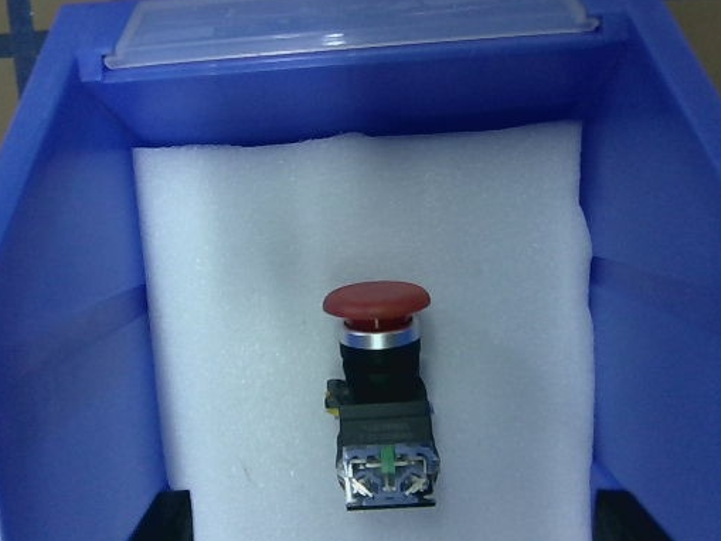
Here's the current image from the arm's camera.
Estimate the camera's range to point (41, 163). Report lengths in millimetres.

Looks like 191 mm.

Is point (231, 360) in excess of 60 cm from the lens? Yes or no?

No.

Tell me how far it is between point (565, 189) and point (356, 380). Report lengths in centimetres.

roughly 10.8 cm

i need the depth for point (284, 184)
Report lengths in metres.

Its depth is about 0.251 m.

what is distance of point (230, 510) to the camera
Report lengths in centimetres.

I'd say 26.6 cm.

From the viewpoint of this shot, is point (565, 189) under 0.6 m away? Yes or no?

Yes.

